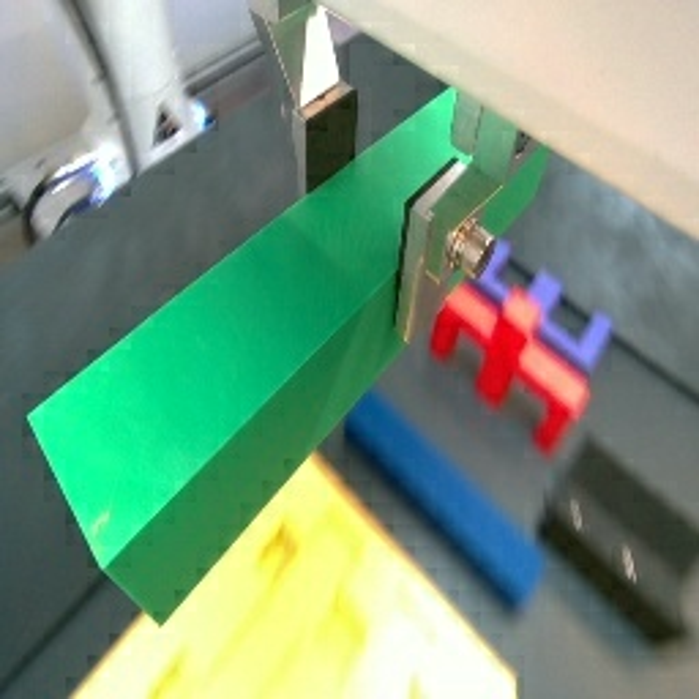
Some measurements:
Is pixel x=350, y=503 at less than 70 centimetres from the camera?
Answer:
yes
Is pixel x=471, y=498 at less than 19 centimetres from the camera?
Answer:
no
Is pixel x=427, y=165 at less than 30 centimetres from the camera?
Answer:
yes
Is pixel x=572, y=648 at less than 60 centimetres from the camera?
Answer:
yes
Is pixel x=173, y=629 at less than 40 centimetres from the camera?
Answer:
yes
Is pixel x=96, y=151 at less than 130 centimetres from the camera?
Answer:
yes
